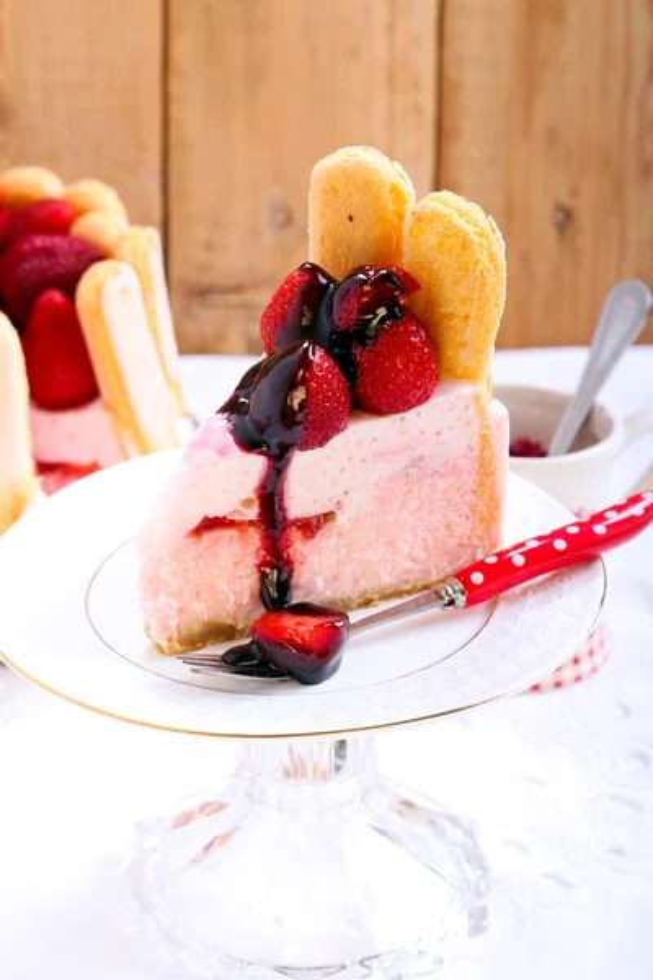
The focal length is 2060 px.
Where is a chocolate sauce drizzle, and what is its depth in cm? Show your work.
Position in the image: (284, 391)
Edge pixels: (262, 600), (359, 267)
Span in the image = √((359 − 262)² + (600 − 267)²) = 347 px
Physical span ≈ 9.6 cm
Depth = focal length × physical span ÷ span in the image = 2060 × 9.6 ÷ 347 = 57.0 cm
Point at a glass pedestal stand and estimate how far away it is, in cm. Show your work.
Position in the image: (310, 869)
Edge pixels: (131, 866), (484, 876)
Span in the image = √((484 − 131)² + (876 − 866)²) = 353 px
Physical span ≈ 10.4 cm
Depth = focal length × physical span ÷ span in the image = 2060 × 10.4 ÷ 353 = 60.7 cm
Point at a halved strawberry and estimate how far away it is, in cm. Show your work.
Position in the image: (57, 355)
Edge pixels: (48, 289), (66, 407)
Span in the image = √((66 − 48)² + (407 − 289)²) = 119 px
Physical span ≈ 4.1 cm
Depth = focal length × physical span ÷ span in the image = 2060 × 4.1 ÷ 119 = 71.0 cm
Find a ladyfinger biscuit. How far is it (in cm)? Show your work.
Position in the image: (457, 281)
Edge pixels: (443, 191), (474, 381)
Span in the image = √((474 − 443)² + (381 − 191)²) = 193 px
Physical span ≈ 5.4 cm
Depth = focal length × physical span ÷ span in the image = 2060 × 5.4 ÷ 193 = 57.6 cm
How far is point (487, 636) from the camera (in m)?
0.565
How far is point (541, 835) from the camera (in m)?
0.618
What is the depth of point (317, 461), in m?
0.573
